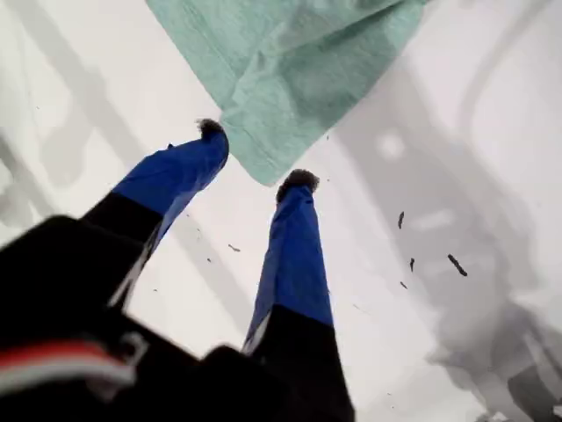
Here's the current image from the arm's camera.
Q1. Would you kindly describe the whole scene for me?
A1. A gripper with two fingers wrapped in blue material and tipped with dark, fuzzy pads reaches toward a light green piece of fabric. The fabric lies on a pale surface marked by soft shadows and a few small dark specks. Blurry black parts of the gripper fill the lower left, with a red and white stripe among them.

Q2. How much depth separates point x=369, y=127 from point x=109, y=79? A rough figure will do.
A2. Approx. 8 cm

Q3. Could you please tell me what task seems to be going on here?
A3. Grasping or folding a piece of fabric

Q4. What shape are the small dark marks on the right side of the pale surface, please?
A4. They are short, thin and elongated, like little strips.

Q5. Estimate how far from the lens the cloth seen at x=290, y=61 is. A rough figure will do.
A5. Approx. 24 cm

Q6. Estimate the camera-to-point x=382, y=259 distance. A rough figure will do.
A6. Approx. 27 cm

